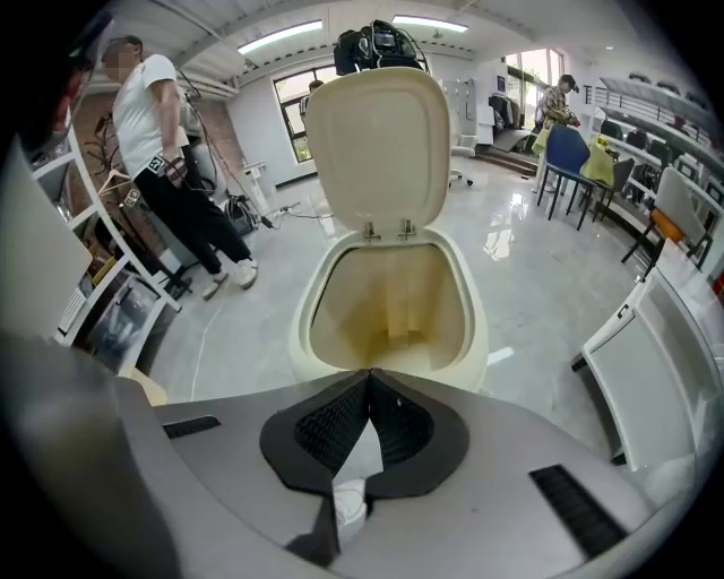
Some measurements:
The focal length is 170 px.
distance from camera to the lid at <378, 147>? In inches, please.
Its depth is about 7.9 in.
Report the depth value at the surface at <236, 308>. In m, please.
Somewhere near 0.816 m.
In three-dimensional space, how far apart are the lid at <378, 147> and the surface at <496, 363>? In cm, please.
Estimated: 62.8 cm.
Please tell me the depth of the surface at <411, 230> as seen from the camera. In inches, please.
Looks like 11.1 in.
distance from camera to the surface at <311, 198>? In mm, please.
Estimated at 2033 mm.
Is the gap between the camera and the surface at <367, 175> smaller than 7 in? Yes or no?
No
